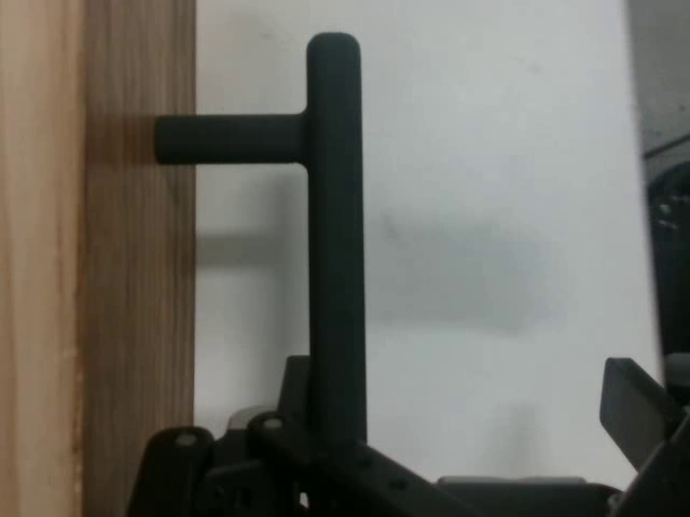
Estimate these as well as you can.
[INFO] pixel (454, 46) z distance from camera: 26 centimeters
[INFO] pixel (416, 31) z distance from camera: 26 centimeters
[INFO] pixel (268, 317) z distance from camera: 25 centimeters
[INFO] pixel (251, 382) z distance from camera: 25 centimeters
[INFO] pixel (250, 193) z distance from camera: 26 centimeters
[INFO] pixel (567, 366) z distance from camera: 25 centimeters
